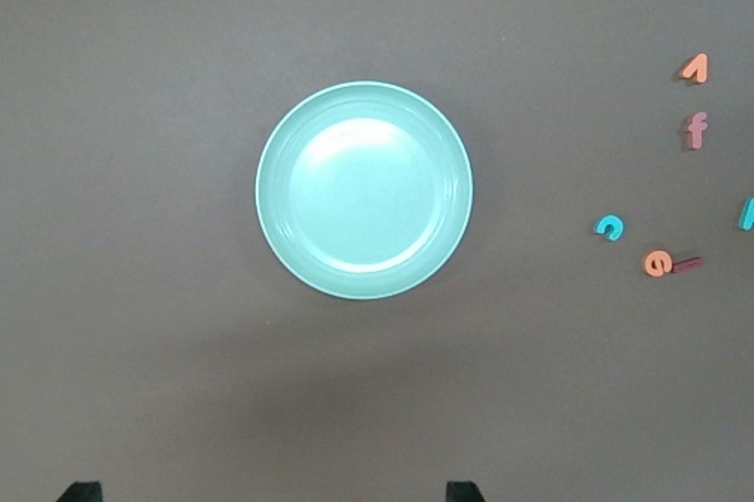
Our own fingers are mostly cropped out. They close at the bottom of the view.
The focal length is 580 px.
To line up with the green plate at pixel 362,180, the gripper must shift right.
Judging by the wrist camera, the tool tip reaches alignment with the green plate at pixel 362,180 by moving up.
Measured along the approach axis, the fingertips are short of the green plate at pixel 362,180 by 39 cm.
